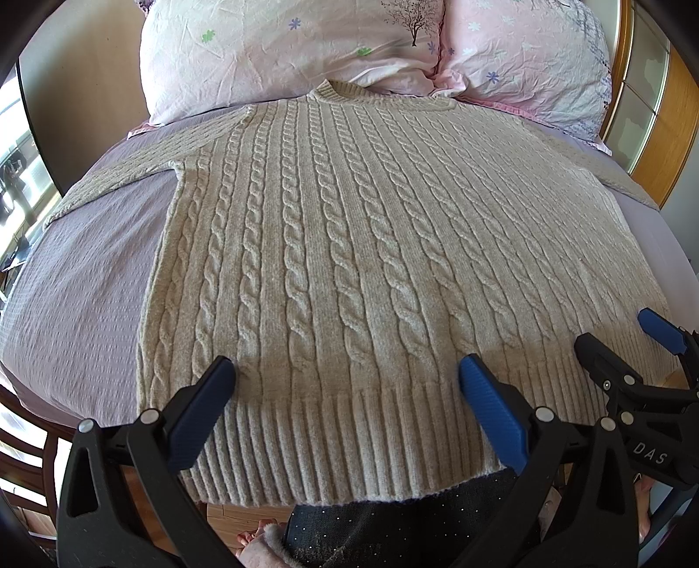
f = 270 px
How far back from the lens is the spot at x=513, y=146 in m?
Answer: 0.249 m
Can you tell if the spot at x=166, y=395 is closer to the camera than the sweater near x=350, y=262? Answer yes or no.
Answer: yes
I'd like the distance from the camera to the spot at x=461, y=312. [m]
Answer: 0.123 m
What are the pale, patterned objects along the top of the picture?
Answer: They are pillows.
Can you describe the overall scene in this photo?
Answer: A beige cable-knit sweater is spread out flat on a bed with a pale purple sheet, its sleeves stretched out to the sides. Pillows with a floral pattern lie at the far side, and black gripper jaws with blue pads reach in from the bottom and right. Part of a wooden chair and a wood floor can be seen at the lower left.
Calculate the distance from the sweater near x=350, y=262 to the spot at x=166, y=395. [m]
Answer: 0.113 m
